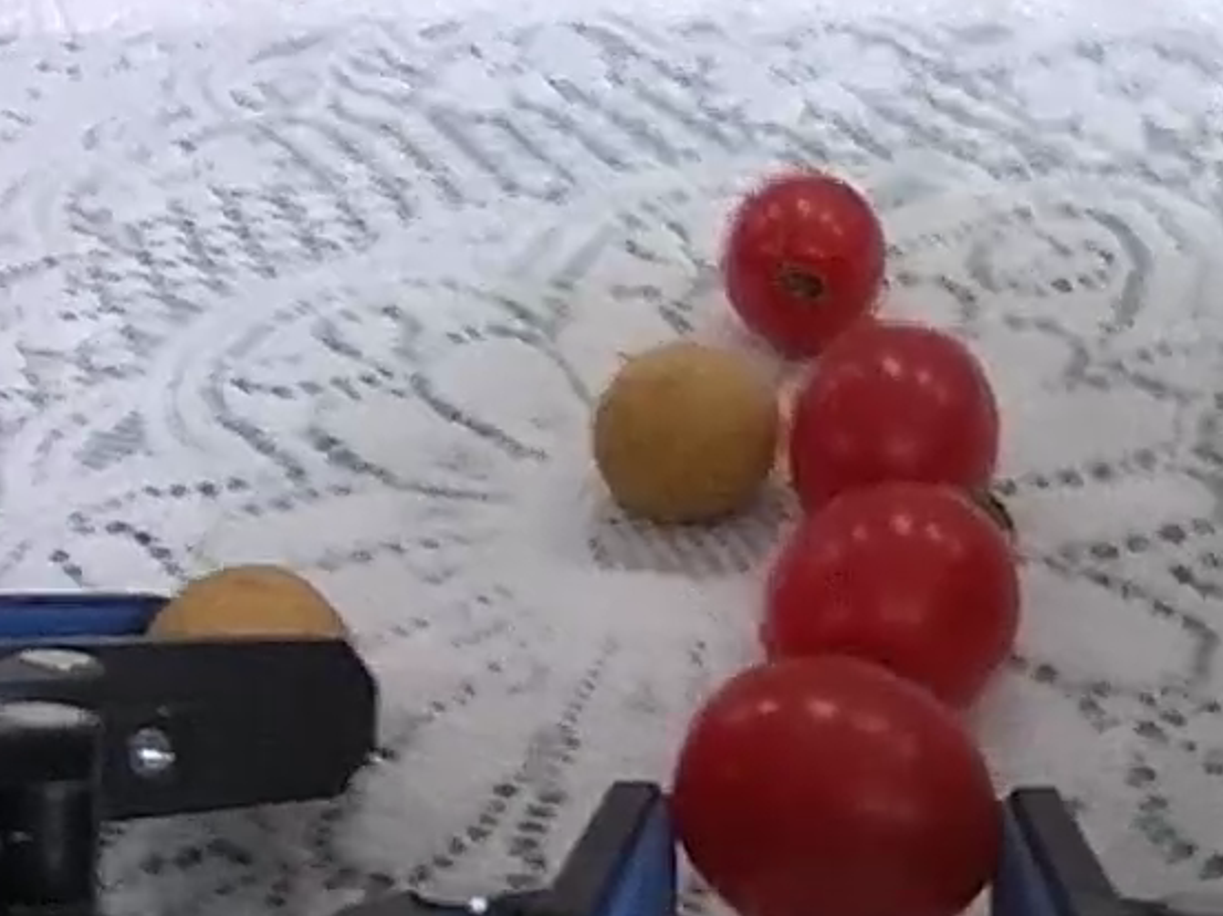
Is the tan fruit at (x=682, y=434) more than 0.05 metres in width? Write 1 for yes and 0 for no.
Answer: 0
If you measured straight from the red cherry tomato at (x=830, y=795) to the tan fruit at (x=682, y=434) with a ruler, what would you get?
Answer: They're about 0.107 metres apart.
